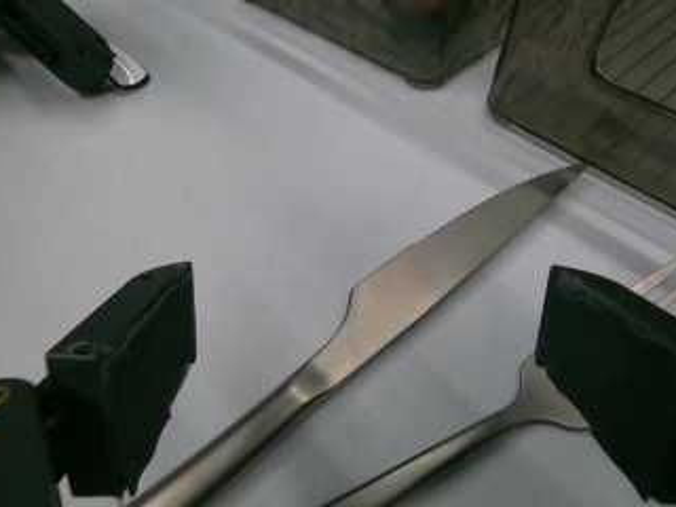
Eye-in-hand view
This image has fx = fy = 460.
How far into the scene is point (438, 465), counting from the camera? 11.1 cm
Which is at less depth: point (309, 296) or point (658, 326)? Point (658, 326)
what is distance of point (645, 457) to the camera 6.9 cm
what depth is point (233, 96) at 21.0 cm
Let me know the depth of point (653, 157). 14.9 cm
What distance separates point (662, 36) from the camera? 22.3 cm
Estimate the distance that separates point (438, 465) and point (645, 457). 5.2 cm
